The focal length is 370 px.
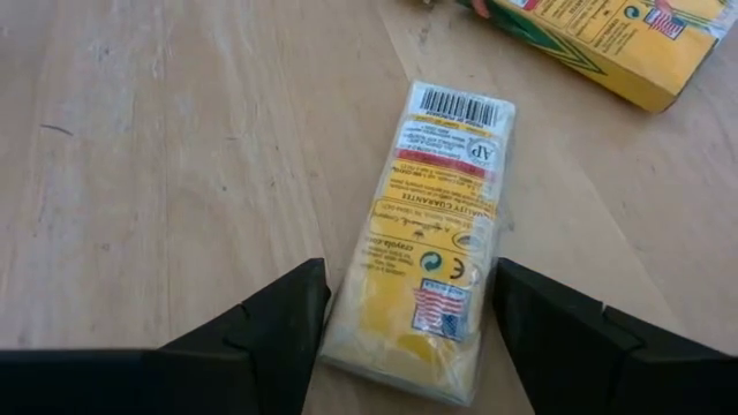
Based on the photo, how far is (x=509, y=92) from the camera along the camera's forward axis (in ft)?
0.417

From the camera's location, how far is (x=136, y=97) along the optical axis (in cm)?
12.1

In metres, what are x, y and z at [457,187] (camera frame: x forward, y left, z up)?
(0.098, -0.023, 0.006)

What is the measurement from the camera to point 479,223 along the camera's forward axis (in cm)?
9.4

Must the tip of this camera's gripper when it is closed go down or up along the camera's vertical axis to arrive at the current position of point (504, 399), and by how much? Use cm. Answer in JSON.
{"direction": "down", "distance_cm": 2.7}

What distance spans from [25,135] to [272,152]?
2.98 inches

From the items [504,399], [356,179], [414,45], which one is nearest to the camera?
[504,399]

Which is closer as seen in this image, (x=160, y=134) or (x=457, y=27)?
(x=160, y=134)

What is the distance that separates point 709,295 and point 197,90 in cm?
16.4

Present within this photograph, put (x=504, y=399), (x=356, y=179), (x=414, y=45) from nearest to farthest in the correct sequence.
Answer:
(x=504, y=399), (x=356, y=179), (x=414, y=45)

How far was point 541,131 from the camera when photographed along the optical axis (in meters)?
0.121

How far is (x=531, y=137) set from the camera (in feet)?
0.393

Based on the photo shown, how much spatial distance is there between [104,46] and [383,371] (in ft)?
0.463

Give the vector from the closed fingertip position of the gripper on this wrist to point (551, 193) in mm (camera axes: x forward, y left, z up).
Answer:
(3, -44, 23)

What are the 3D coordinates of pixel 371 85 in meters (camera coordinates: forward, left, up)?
(0.126, 0.000, 0.042)

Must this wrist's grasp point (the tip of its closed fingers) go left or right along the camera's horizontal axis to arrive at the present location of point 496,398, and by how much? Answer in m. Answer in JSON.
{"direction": "right", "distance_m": 0.019}

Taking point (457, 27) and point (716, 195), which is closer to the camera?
point (716, 195)

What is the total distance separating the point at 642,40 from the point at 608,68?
0.53 inches

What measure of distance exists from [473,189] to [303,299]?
0.051 metres

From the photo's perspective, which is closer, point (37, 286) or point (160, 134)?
point (37, 286)

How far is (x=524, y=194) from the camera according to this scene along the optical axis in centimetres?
11.1

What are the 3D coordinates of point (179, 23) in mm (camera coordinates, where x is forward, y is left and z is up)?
(135, 70, 67)

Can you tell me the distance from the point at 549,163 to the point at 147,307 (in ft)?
0.399

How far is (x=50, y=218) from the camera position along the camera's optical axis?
10.3cm

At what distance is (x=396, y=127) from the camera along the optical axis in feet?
0.393

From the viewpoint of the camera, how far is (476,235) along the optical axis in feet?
0.304

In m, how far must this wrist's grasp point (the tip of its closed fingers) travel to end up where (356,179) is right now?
0.031
